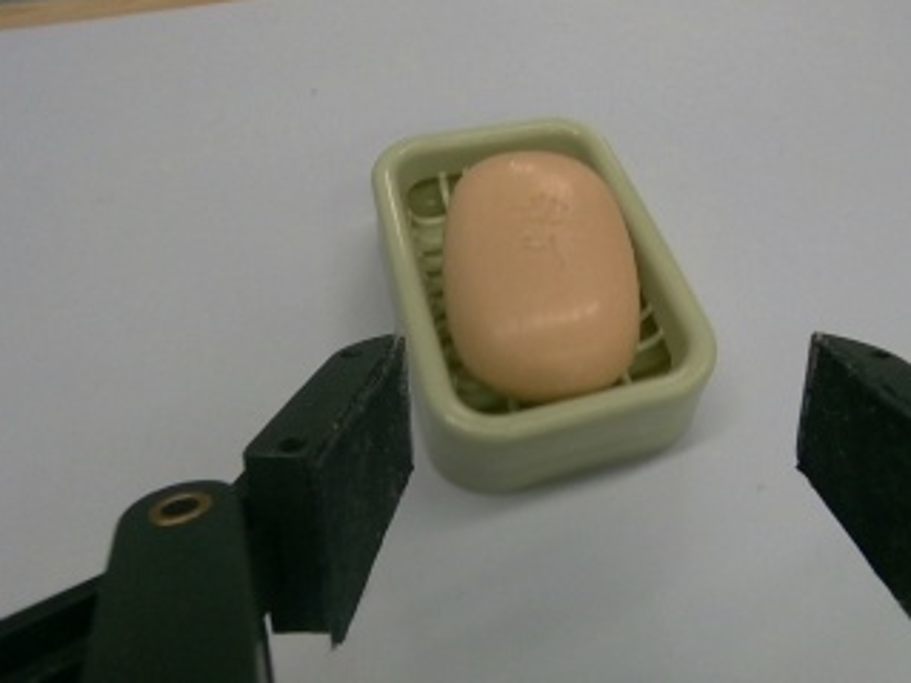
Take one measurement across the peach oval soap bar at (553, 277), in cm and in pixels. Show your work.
True size ≈ 5.7 cm
Opposite edges: (444, 277), (638, 277)
Size in the image = 638 − 444 = 194 px
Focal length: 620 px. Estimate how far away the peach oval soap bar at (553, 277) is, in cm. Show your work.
Depth = focal length × true size ÷ size in the image = 620 × 5.7 ÷ 194 = 18.2 cm
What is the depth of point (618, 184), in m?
0.210
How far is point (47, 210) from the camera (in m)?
0.230
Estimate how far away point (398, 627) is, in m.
0.159
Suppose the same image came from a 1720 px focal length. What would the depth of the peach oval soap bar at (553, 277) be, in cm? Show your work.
Depth = focal length × true size ÷ size in the image = 1720 × 5.7 ÷ 194 = 50.5 cm
